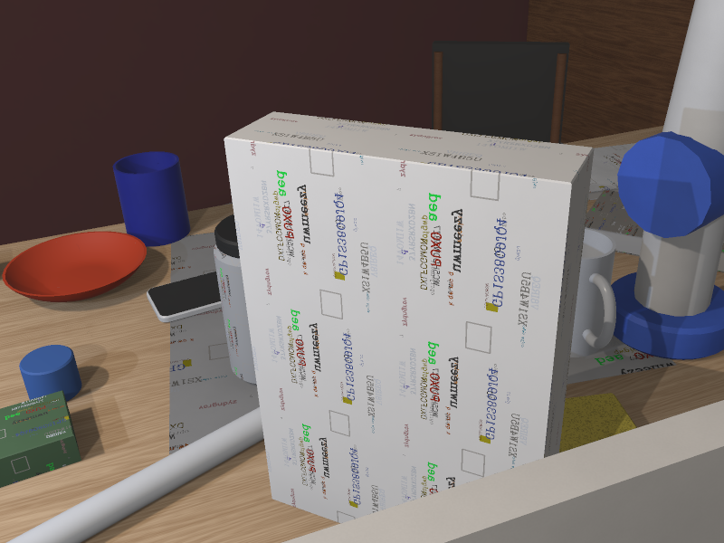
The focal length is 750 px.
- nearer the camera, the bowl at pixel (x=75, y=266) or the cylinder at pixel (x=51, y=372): The cylinder.
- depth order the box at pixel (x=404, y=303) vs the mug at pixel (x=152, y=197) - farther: The mug.
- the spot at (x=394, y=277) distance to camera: 0.420 metres.
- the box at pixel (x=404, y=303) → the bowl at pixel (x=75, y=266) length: 0.607 metres.
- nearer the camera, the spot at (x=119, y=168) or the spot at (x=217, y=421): The spot at (x=217, y=421).
